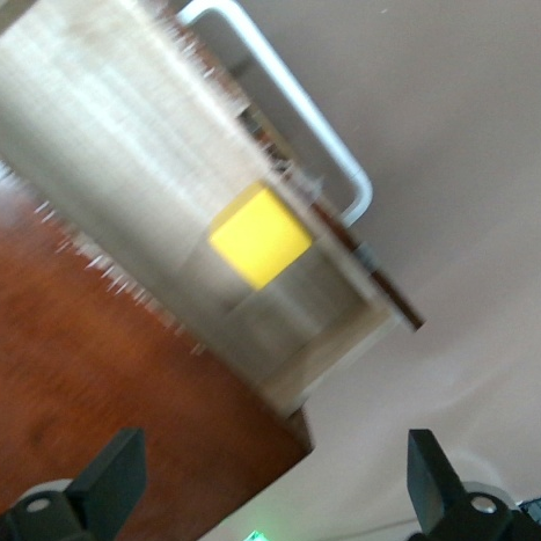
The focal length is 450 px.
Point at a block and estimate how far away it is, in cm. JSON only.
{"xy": [260, 238], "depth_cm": 30.2}
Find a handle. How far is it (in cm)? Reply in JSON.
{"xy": [300, 99], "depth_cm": 42.5}
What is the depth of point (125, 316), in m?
0.253
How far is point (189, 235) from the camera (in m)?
0.322
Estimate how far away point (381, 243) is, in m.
0.491
